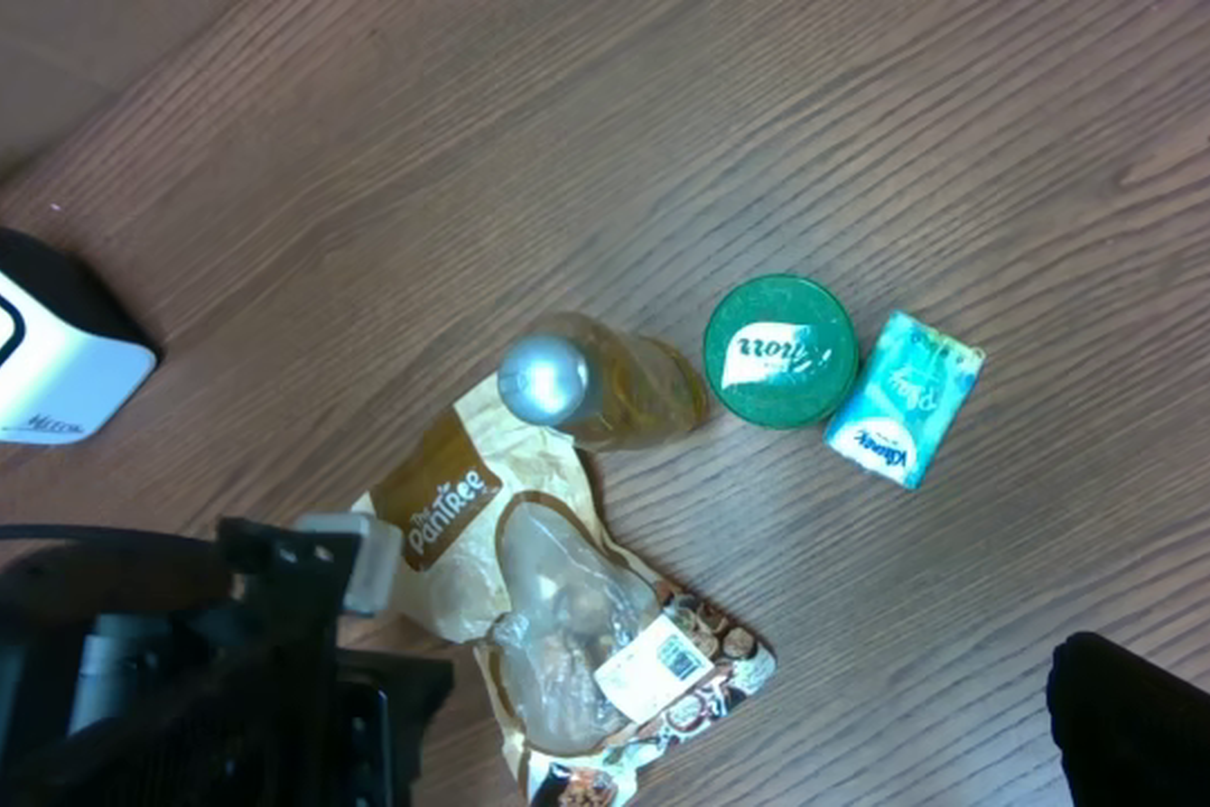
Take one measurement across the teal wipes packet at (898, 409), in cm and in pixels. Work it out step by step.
Actual size ≈ 7.3 cm
Edges: (867, 467), (940, 333)
Apparent size = √((940 - 867)² + (467 - 333)²) = 153 px
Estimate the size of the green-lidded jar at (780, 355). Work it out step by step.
Actual size ≈ 6.3 cm
Edges: (780, 274), (780, 427)
Apparent size = 427 - 274 = 153 px
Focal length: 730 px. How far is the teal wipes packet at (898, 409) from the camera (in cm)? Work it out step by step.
Distance from the camera = focal length · actual size / apparent size = 730 · 7.3 / 153 = 34.8 cm
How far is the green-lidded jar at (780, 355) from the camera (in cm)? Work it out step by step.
Distance from the camera = focal length · actual size / apparent size = 730 · 6.3 / 153 = 30.1 cm
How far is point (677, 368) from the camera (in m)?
0.372
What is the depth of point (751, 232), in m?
0.392
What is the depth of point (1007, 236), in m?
0.368
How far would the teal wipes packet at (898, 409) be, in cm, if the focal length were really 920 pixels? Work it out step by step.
Distance from the camera = focal length · actual size / apparent size = 920 · 7.3 / 153 = 43.9 cm
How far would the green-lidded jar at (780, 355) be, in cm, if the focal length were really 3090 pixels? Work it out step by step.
Distance from the camera = focal length · actual size / apparent size = 3090 · 6.3 / 153 = 127.2 cm
